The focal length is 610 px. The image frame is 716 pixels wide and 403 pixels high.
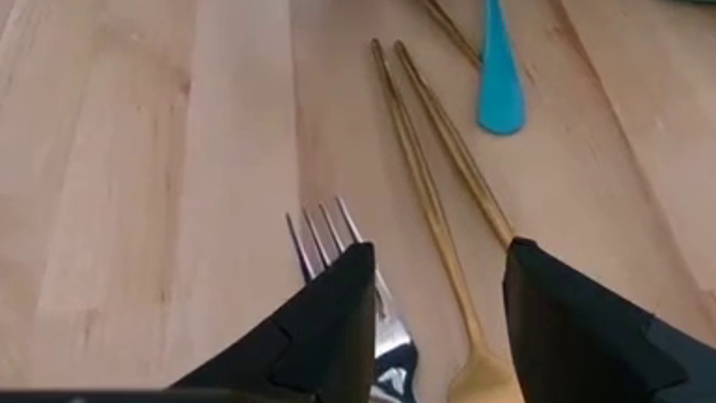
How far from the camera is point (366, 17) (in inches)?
11.57

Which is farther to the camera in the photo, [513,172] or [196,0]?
[196,0]

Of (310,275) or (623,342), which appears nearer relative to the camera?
(623,342)

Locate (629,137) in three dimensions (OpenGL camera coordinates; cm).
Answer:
(11.5, 2.7, -24.8)

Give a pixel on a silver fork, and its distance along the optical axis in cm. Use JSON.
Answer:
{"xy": [392, 349], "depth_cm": 20.0}

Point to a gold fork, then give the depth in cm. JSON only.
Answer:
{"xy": [472, 379], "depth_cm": 19.5}

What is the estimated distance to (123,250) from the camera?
0.225 m

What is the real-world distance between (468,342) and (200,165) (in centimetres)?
12.5

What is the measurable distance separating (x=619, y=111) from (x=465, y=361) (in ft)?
0.439

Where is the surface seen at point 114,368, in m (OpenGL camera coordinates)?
(-0.078, -0.053, -0.202)

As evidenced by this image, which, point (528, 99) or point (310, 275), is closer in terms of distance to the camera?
point (310, 275)

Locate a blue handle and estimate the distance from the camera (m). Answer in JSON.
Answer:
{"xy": [493, 27], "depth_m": 0.286}

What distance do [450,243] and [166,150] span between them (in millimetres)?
121

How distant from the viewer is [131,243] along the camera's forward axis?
0.746ft

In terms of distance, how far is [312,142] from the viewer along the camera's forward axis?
0.251 meters

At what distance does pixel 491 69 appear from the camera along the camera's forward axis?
0.268 meters

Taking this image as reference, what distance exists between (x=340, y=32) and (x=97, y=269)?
15.0 cm

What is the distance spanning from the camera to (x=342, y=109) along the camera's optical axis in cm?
26.1

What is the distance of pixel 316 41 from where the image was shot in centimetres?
28.4

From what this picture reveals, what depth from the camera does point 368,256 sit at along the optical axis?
10.0 centimetres
